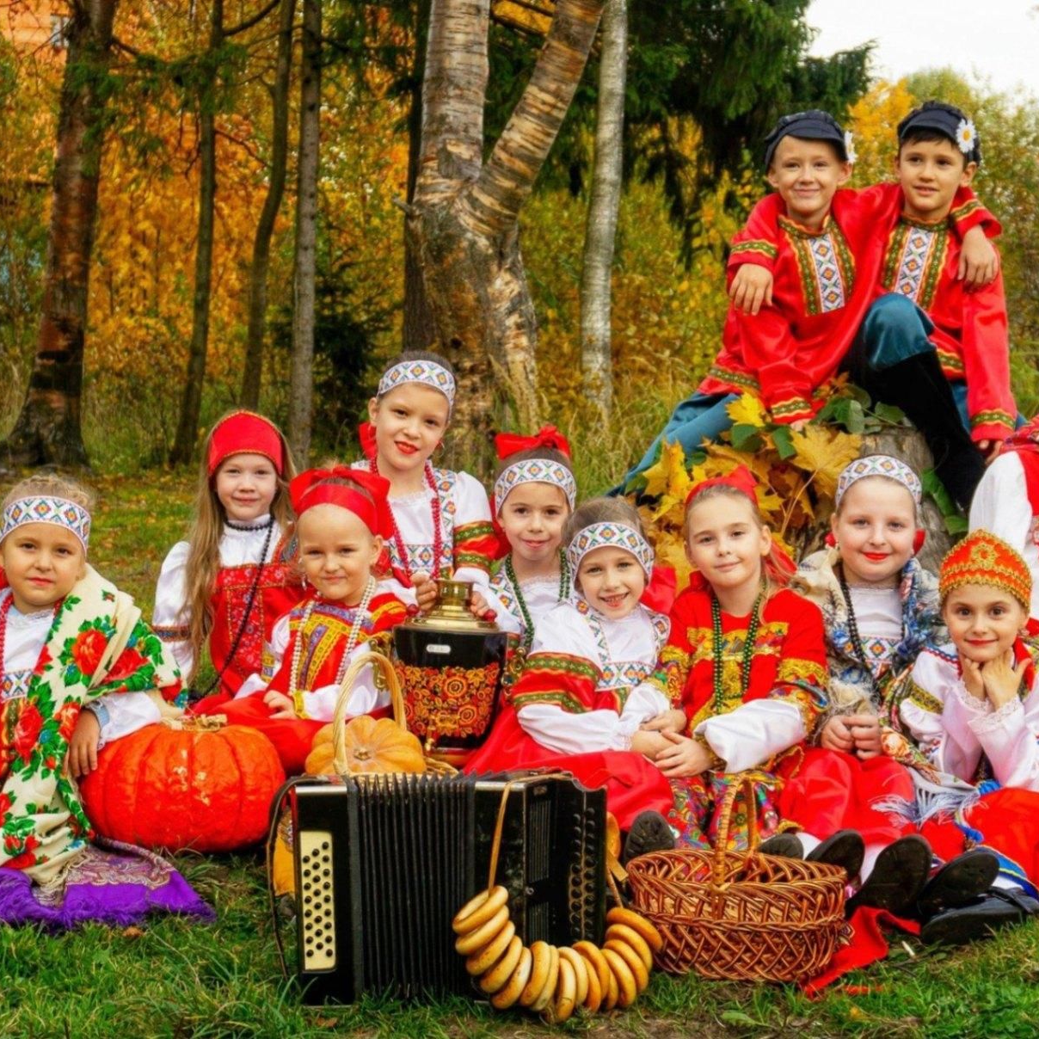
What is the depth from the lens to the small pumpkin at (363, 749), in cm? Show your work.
Opposite edges: (305, 761), (425, 757)
Physical size across the view ≈ 37.0 cm
Size in pixels = √((425 − 305)² + (761 − 757)²) = 120 px
Focal length ≈ 1510 px
Depth = focal length × physical size ÷ size in pixels = 1510 × 37.0 ÷ 120 = 465.6 cm
